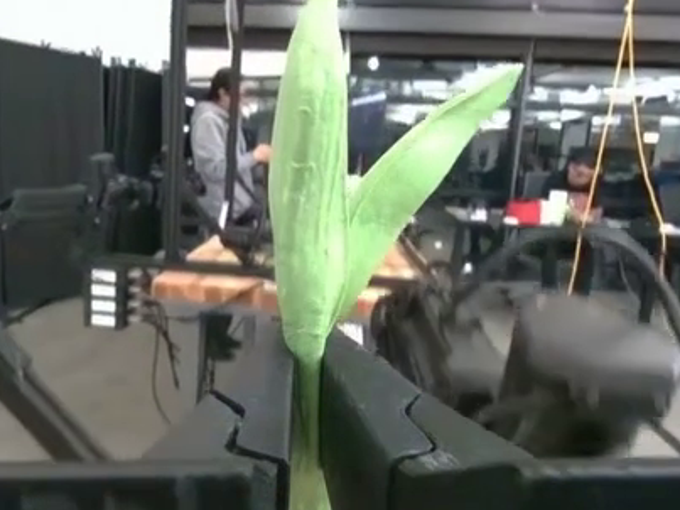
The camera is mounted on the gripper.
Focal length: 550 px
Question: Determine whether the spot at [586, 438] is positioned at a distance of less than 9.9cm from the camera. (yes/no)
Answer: no

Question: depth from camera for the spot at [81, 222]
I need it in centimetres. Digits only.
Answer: 143.1

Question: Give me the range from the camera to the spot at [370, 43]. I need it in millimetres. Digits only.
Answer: 4246

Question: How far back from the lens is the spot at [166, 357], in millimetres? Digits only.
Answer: 1489

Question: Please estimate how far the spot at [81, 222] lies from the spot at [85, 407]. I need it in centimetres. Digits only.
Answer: 120.0

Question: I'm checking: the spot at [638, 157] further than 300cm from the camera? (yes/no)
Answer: yes

